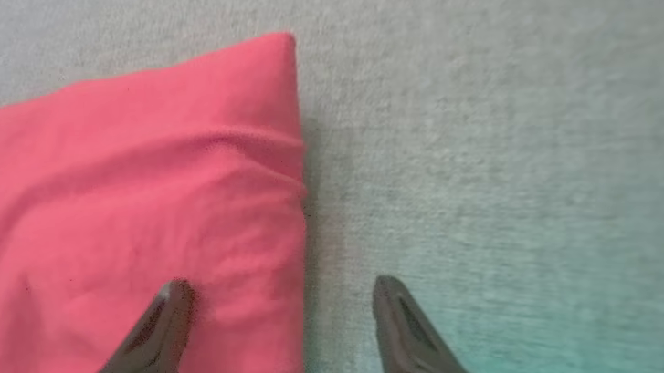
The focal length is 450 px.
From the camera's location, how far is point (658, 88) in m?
0.115

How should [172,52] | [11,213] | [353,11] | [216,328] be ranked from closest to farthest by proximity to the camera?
[216,328] < [11,213] < [353,11] < [172,52]

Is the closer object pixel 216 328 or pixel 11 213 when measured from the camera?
pixel 216 328

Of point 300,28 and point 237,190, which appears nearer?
point 237,190

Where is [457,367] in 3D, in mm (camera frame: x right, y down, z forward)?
(22, 32, 79)

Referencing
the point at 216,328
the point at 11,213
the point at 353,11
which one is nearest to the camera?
the point at 216,328

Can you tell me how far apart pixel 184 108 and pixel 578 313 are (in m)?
0.108

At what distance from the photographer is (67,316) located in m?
0.109

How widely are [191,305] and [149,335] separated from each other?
17 millimetres

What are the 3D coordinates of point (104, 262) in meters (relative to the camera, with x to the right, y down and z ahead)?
(-0.059, 0.019, 0.110)

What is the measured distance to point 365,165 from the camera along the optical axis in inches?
5.20

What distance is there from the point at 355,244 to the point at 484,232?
3.2 cm

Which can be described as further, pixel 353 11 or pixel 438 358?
pixel 353 11

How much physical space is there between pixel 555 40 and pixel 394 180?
0.053 metres

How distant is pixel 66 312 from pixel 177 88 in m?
0.069

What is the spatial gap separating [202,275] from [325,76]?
7.7cm

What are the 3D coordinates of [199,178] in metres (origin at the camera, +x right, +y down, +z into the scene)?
(-0.033, -0.002, 0.110)

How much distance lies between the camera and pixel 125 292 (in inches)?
4.21

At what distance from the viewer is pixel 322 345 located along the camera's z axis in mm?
118

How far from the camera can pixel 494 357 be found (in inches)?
4.09

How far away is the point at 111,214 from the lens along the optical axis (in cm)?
11.4

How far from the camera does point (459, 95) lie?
13.1 centimetres

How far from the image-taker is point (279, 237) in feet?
0.359
